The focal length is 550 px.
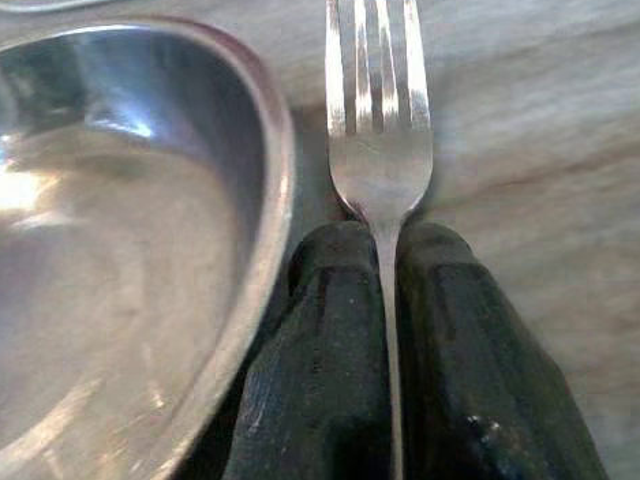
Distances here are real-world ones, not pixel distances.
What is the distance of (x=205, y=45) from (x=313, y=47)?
0.159 feet

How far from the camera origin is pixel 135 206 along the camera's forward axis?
148 mm

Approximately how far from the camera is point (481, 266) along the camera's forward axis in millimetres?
77

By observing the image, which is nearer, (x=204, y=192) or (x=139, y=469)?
(x=139, y=469)

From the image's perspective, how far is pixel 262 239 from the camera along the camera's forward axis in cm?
8.9

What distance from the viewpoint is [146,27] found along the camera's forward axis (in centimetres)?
13.9

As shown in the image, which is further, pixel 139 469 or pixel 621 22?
pixel 621 22

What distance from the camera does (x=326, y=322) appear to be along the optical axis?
0.068 m

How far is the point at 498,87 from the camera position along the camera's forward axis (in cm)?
13.1

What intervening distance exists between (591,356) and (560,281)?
1.5cm

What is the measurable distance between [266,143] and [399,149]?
36 mm

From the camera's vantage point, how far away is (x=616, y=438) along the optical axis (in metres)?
0.080

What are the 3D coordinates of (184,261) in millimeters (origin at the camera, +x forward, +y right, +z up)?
(129, -31, -5)

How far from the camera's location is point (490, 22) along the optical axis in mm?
148

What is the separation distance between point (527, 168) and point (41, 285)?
0.120m

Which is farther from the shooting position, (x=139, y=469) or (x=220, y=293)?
(x=220, y=293)

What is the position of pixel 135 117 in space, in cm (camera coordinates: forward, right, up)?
(15.6, -5.3, 3.5)

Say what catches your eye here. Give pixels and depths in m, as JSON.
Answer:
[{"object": "fork", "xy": [375, 139], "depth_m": 0.127}]
